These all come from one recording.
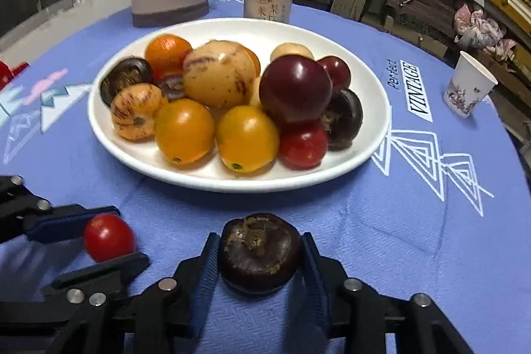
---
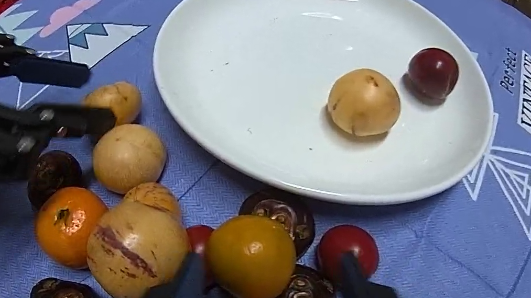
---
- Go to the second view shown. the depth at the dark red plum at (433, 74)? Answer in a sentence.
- The camera is 7.9 in from the dark red plum at (433, 74).
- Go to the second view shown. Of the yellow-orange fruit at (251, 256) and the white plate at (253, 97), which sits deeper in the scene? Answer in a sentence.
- The white plate is further.
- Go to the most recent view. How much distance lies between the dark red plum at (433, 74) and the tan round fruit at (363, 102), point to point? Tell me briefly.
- Close to 2.8 in.
